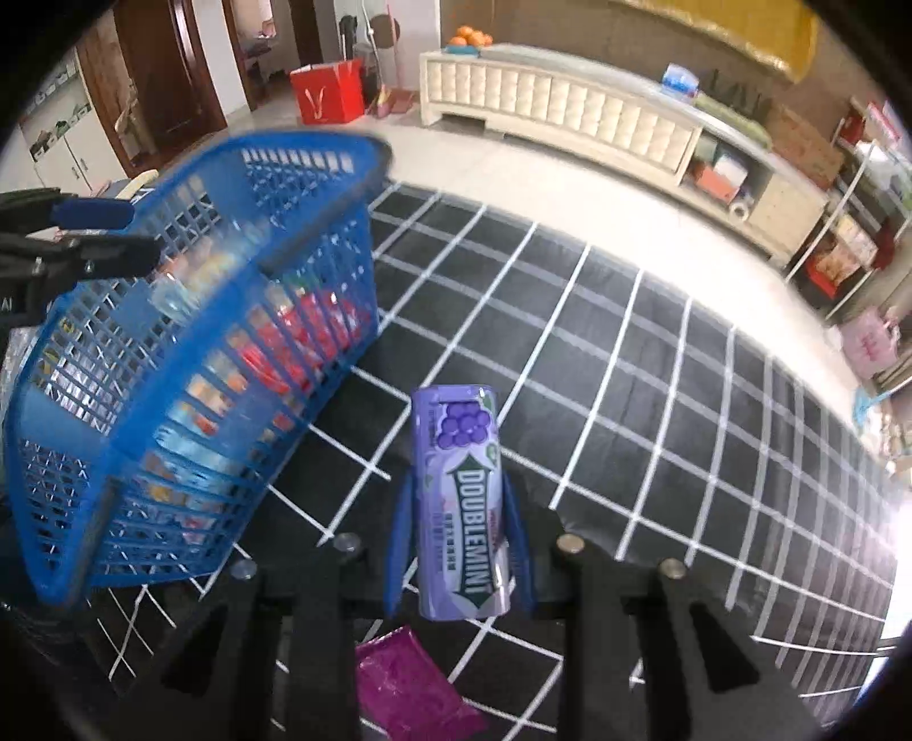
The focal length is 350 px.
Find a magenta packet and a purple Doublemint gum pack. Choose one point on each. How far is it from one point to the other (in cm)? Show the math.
Magenta packet: pixel (387, 672), depth ≈ 13.4 cm
Purple Doublemint gum pack: pixel (463, 577), depth ≈ 9.6 cm
Gap in the image plane ≈ 9.9 cm
Depth gap = 13.4 − 9.6 = 3.8 cm
Total distance = √(gap in the image plane² + depth gap²) = √(9.9² + 3.8²) = 10.6 cm
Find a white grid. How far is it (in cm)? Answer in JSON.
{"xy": [485, 628], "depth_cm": 15.2}
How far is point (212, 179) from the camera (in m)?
0.167
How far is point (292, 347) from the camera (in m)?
0.137
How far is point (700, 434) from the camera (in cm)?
19.8
